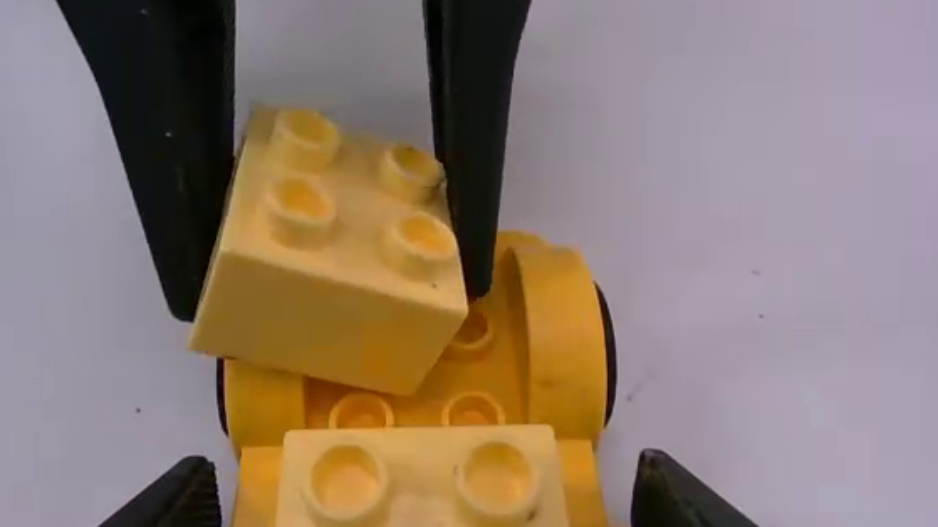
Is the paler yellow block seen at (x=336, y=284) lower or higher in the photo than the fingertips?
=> Higher
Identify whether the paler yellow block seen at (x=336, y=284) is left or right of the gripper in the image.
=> Left
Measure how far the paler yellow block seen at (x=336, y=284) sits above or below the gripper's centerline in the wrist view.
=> Up by 3.4 cm
